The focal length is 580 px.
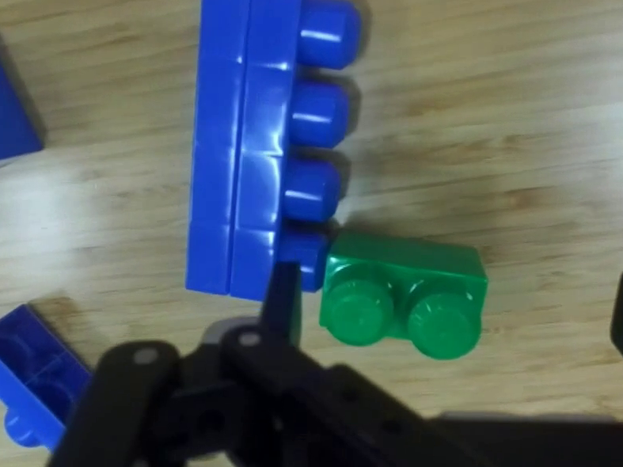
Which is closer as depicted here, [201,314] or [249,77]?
[249,77]

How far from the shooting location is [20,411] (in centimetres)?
28.4

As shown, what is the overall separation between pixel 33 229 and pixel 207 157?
0.375ft

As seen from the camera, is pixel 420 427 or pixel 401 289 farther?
pixel 401 289

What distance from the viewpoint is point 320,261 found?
246 mm

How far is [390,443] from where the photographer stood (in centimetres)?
8.2

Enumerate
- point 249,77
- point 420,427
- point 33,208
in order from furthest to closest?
point 33,208 → point 249,77 → point 420,427

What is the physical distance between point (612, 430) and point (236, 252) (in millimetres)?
169

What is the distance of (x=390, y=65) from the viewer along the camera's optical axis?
9.43 inches

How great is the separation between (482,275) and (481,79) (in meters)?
0.081

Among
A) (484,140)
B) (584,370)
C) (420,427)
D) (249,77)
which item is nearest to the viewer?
(420,427)

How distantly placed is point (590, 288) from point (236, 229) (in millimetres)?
158

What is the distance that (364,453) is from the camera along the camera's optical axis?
8.1 centimetres

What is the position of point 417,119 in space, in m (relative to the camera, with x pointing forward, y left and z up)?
(0.245, -0.045, 0.049)

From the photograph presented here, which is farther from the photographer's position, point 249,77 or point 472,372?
point 472,372

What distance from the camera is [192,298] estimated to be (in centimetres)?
28.8

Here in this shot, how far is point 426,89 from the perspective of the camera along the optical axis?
0.788ft

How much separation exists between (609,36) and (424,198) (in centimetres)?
9.8

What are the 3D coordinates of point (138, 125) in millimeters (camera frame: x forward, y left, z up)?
(267, 77, 49)

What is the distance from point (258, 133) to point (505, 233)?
0.116 m

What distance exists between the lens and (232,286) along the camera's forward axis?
24.6 centimetres

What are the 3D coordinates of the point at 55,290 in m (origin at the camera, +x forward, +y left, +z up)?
(0.300, 0.126, -0.028)

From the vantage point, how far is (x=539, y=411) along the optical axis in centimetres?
27.3
